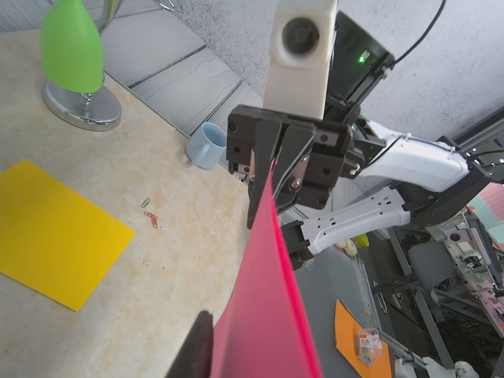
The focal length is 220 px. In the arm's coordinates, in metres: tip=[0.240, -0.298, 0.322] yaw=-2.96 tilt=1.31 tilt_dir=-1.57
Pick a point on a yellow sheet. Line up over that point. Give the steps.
Yellow sheet: pixel (23, 229)
Where the gripper would land: below the image
Offset right in the image ≈ -0.159 m
Offset up in the image ≈ 0.156 m
Image right, in the arm's axes = (cos(yaw), sin(yaw)) = (cos(-2.96), sin(-2.96)) = (-0.984, -0.181)
Image up, in the arm's axes = (-sin(yaw), cos(yaw)) = (0.181, -0.984)
Move = offset right × image right + offset up × image up = -0.159 × (-0.984, -0.181) + 0.156 × (0.181, -0.984) = (0.185, -0.125) m
Target = tip + move = (0.240, -0.298) + (0.185, -0.125) = (0.425, -0.423) m
Length of the move = √(0.185² + (-0.125)²) = 0.223 m
Already lined up (within 0.02 m)? 0.223 ≥ 0.02, so no
